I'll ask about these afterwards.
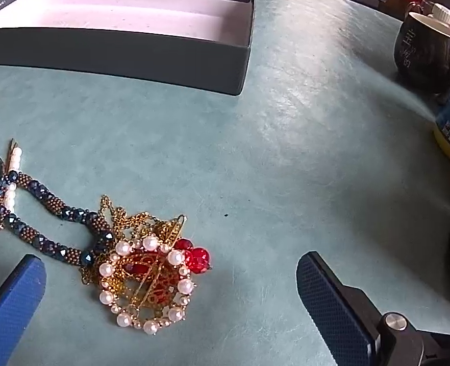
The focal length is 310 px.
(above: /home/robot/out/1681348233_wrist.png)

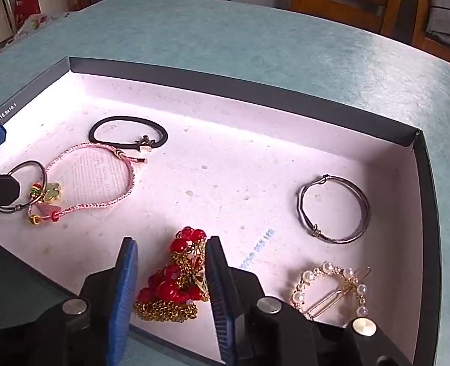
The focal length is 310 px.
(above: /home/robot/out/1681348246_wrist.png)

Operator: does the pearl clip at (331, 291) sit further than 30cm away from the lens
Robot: No
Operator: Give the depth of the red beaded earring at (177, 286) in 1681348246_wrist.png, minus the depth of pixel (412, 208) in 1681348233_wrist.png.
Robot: -5.5cm
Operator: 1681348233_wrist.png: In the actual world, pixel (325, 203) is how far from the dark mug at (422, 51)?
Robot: Roughly 24.0cm
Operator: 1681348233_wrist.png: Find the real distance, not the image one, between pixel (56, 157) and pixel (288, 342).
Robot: Roughly 15.9cm
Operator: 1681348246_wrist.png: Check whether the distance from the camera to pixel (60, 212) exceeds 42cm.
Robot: No
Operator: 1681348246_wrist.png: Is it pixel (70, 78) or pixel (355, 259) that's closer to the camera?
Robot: Pixel (355, 259)
